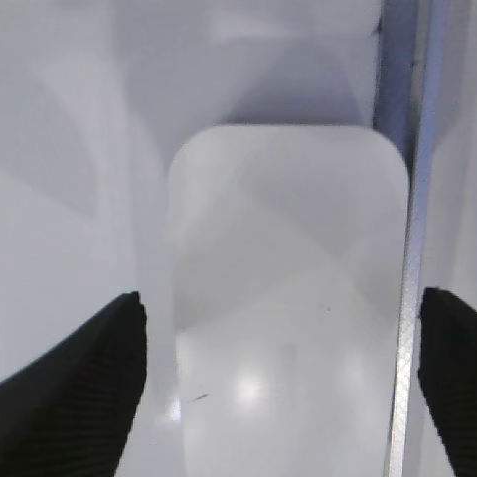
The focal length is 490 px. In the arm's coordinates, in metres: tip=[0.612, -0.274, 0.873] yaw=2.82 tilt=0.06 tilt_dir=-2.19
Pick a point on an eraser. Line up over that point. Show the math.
Eraser: pixel (284, 229)
Going straight down, the gripper lands at: (280, 299)
Gap right in the image ≈ 0.001 m
Gap up in the image ≈ 0.020 m
Image right, in the arm's axes = (cos(yaw), sin(yaw)) = (cos(2.82), sin(2.82)) = (-0.949, 0.316)
Image up, in the arm's axes = (-sin(yaw), cos(yaw)) = (-0.316, -0.949)
Move = gap right × image right + gap up × image up = 0.001 × (-0.949, 0.316) + 0.020 × (-0.316, -0.949) = (-0.007, -0.019) m
New position = tip + move = (0.612, -0.274) + (-0.007, -0.019) = (0.605, -0.293) m
Length of the move = √((-0.007)² + (-0.019)²) = 0.02025 m
Already lined up (within 0.02 m)? 0.02025 ≥ 0.02, so no
